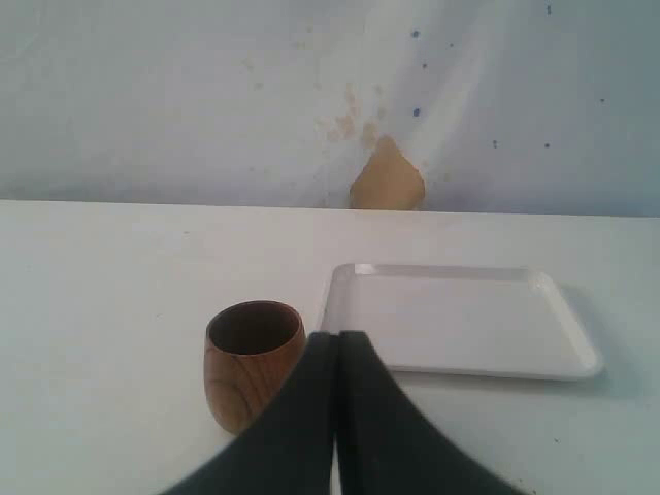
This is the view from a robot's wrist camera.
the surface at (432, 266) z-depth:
56.0 cm
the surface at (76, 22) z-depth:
70.2 cm
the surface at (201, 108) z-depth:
73.6 cm
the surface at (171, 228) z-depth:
68.3 cm
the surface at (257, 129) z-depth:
74.1 cm
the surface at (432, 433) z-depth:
7.6 cm
